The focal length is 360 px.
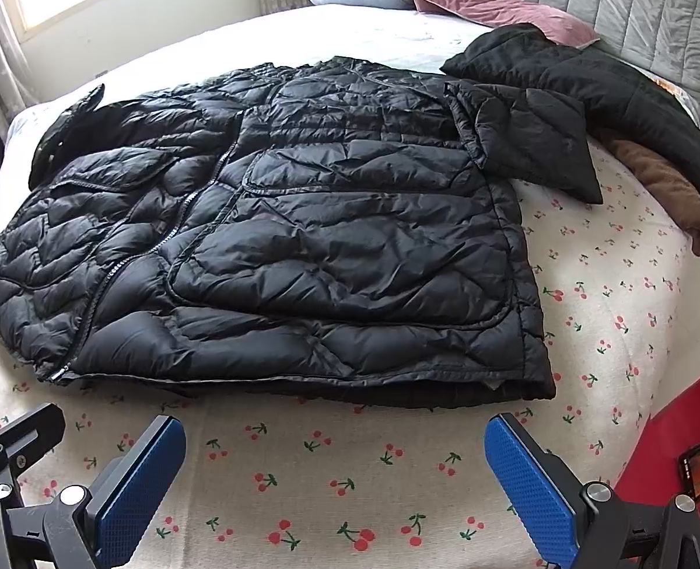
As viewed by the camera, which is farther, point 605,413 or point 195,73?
point 195,73

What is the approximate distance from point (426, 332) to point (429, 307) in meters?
0.016

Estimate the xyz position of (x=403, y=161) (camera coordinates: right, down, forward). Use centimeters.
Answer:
(4.7, -10.8, 29.9)

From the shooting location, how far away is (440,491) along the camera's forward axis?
0.173 metres

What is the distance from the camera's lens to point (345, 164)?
11.54 inches

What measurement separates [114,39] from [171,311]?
8.534 ft

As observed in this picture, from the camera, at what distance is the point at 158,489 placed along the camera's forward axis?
8.1 cm

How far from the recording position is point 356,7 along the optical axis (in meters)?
1.154

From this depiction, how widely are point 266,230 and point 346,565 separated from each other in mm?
213

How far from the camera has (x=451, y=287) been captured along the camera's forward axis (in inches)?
8.23

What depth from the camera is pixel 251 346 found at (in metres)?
0.185

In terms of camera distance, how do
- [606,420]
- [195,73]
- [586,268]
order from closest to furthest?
1. [606,420]
2. [586,268]
3. [195,73]

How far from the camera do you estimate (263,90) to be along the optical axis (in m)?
0.402

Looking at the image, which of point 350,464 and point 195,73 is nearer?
point 350,464

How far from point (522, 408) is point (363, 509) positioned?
0.117 meters

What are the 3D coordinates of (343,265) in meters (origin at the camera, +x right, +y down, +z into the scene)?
(-0.004, -0.011, 0.216)

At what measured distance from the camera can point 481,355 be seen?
0.186 m

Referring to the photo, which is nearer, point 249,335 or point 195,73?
point 249,335

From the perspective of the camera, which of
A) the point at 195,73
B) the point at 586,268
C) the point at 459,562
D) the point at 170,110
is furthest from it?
the point at 195,73

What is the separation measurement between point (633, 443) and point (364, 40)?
0.925 m

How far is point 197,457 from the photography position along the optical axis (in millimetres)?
184

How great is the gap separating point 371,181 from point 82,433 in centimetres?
29.2

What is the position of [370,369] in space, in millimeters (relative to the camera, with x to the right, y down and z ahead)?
(10, 44, 181)
